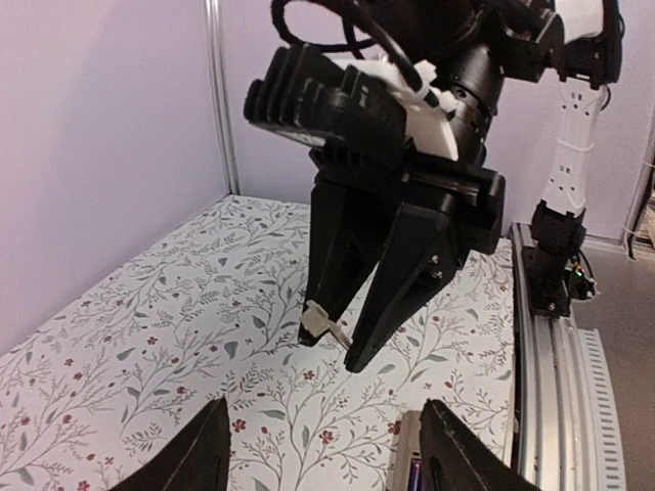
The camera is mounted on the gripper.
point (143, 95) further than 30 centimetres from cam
yes
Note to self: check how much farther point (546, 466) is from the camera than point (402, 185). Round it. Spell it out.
eleven centimetres
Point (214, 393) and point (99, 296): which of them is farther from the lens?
point (99, 296)
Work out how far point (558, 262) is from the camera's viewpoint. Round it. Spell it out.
forty-eight centimetres
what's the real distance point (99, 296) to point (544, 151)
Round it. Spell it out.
ninety-three centimetres
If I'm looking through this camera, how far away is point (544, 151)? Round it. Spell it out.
sixty-three centimetres
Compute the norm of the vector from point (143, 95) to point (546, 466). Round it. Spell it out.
eighty-nine centimetres
